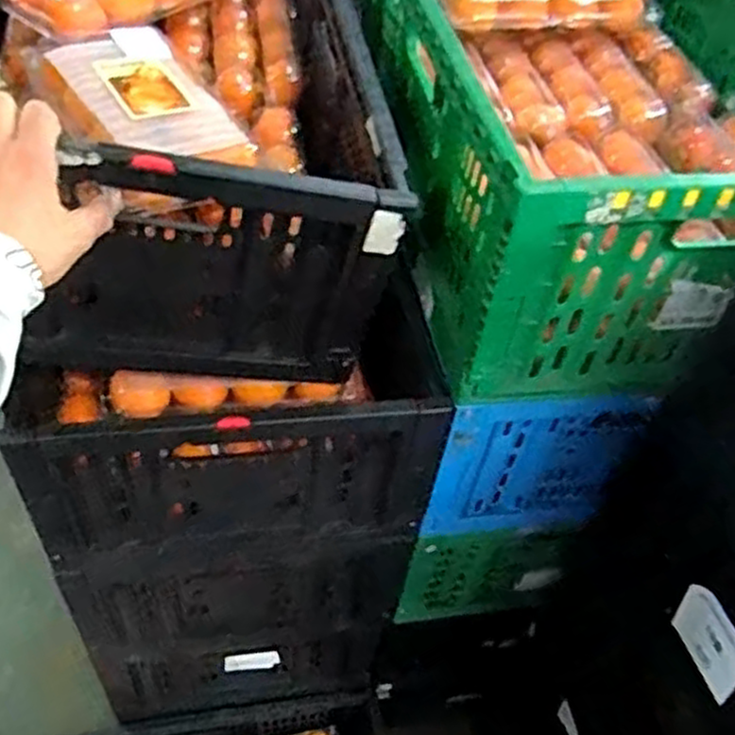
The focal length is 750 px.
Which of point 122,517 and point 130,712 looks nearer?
point 122,517

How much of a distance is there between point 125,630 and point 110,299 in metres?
0.418

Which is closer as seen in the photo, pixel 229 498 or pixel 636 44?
pixel 229 498

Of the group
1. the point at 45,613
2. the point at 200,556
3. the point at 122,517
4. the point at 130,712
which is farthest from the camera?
the point at 45,613

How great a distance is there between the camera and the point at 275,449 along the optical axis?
2.205 ft

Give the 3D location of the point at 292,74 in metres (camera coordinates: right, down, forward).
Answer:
(-0.080, -0.293, 0.818)

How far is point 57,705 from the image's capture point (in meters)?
1.376

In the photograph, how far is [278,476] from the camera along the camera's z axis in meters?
0.699

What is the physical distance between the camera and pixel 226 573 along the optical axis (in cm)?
79.7

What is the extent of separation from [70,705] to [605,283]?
131.4cm

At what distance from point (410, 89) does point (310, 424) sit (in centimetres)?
35.4

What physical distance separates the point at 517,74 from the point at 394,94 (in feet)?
0.503

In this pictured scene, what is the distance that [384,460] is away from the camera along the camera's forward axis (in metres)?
0.693

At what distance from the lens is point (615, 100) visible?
854mm

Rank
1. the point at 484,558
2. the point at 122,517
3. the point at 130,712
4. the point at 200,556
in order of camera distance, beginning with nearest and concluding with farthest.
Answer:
the point at 122,517
the point at 200,556
the point at 484,558
the point at 130,712

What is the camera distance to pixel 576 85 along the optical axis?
874mm

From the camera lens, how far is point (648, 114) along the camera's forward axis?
825 millimetres

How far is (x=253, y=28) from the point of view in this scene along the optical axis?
0.860 m

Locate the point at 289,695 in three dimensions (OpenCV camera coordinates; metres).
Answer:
(-0.112, 0.471, 1.013)

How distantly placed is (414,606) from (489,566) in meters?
0.110

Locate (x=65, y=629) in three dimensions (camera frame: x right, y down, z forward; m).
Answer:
(-0.610, 0.533, 1.427)

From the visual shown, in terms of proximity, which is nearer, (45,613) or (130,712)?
(130,712)

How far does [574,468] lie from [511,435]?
0.108 m
